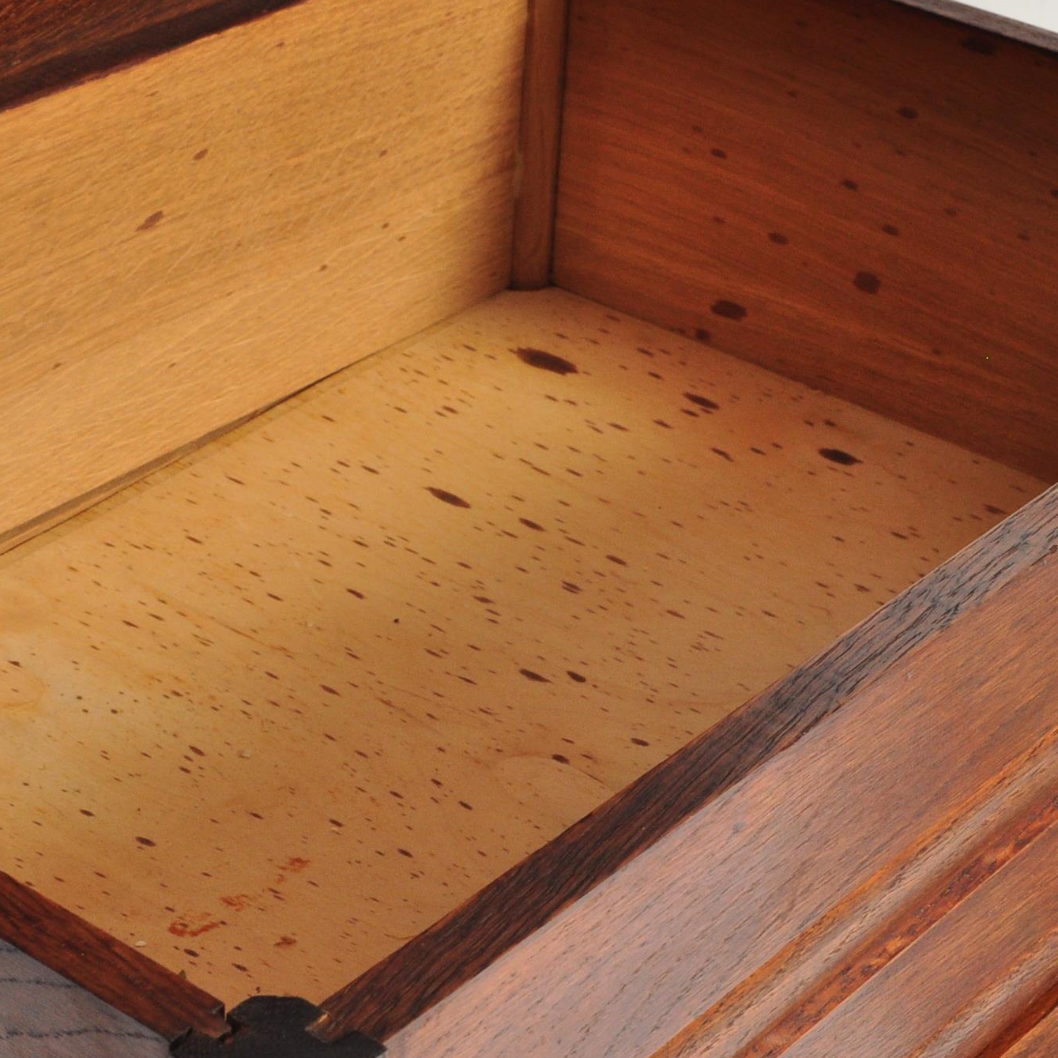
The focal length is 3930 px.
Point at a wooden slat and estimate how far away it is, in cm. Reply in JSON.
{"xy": [767, 999], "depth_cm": 107.3}
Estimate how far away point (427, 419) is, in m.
1.562
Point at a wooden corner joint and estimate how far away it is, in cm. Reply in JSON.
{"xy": [276, 1055], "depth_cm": 91.4}
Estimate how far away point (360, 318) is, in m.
1.608
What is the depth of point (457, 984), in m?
0.938
